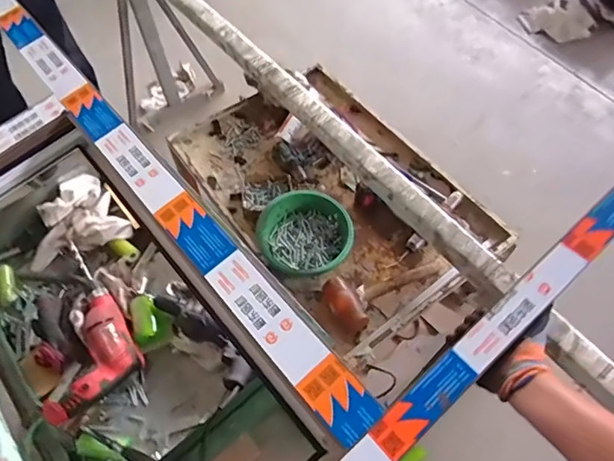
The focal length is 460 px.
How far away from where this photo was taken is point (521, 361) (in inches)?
23.17

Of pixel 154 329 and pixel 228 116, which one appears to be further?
pixel 228 116

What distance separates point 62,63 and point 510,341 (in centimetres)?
101.6

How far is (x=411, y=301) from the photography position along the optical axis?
3.602 feet

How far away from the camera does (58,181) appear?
1071mm

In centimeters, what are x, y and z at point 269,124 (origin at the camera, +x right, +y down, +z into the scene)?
(-11.5, -32.3, 140.4)

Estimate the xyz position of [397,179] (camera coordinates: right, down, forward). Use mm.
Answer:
(190, -107, 975)

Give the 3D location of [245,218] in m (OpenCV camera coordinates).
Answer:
(-0.160, -0.031, 1.190)

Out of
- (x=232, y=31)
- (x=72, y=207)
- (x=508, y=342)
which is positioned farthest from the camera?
(x=232, y=31)

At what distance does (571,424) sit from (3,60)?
7.055 feet

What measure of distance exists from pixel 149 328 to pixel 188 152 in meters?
0.567

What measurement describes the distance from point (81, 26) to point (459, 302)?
223.1 cm

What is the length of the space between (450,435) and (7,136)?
1383 mm

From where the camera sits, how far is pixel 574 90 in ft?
8.066

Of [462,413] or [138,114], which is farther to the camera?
[138,114]

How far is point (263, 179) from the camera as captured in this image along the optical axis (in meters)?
1.244

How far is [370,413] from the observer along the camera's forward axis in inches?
22.80

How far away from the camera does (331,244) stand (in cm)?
113.5

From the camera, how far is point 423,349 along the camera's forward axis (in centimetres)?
161.2

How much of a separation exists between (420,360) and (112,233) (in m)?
1.112

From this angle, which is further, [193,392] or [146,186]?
[193,392]

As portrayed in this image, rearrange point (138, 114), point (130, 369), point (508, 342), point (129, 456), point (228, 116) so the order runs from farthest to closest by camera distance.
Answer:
point (138, 114), point (228, 116), point (130, 369), point (129, 456), point (508, 342)

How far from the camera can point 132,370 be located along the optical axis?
87.7 centimetres
